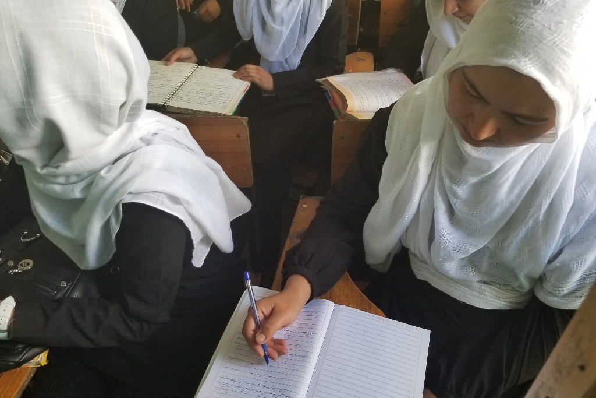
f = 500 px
Give the depth of the blue ballpoint pen near 255,310 relative to the camera. Report lengths in cm. Spell it out.
Answer: Seventy centimetres
If I drew a straight line from the black sleeve near 342,214 to the blue ballpoint pen near 255,310, how long would it be, in cm? Spell it out.
Answer: Twenty-five centimetres
Guess how far the black sleeve near 342,214 is from the lens. Report lengths in cm. Spell it out.
Answer: Eighty-six centimetres
Report the longest visible dimension of the blue ballpoint pen near 255,310. Report lengths in cm. Spell it out.
Answer: Fourteen centimetres
